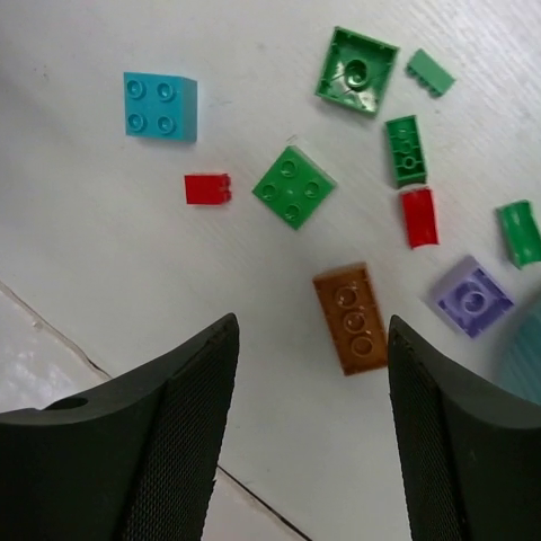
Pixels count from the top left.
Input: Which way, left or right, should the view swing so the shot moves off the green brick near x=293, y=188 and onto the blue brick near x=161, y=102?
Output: left
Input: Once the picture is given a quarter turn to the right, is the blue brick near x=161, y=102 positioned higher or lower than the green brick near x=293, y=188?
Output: higher
